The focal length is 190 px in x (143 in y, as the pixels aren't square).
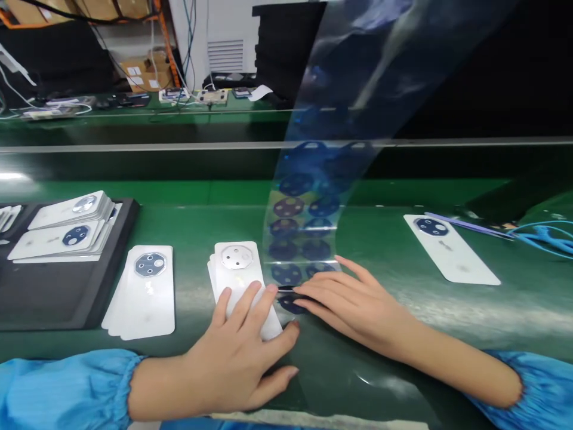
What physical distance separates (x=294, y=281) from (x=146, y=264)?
9.79 inches

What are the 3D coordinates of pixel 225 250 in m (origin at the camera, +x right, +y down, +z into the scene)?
(-0.103, 0.082, 0.315)

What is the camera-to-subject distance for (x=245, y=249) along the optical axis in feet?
1.07

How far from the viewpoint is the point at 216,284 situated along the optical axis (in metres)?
0.28

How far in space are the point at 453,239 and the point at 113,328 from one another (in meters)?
0.61

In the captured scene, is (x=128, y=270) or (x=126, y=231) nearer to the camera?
(x=128, y=270)

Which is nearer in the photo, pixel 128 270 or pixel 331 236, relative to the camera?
pixel 128 270

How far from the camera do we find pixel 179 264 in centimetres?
28.9

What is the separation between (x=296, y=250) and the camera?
356 mm

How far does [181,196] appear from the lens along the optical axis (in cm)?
41.8

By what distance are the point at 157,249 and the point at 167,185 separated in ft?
0.96

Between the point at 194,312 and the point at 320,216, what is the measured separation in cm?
28.0

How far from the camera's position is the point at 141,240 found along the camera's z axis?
0.969 ft

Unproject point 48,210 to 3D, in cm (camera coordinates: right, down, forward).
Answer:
(-47.8, -1.5, 25.9)

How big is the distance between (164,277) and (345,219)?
376mm

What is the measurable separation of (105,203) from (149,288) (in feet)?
0.75

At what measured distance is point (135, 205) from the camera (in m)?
0.33

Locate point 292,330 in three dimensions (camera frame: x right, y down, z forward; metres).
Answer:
(0.007, 0.194, 0.253)

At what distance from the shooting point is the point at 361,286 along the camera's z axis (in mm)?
274

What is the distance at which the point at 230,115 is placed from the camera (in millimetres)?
763
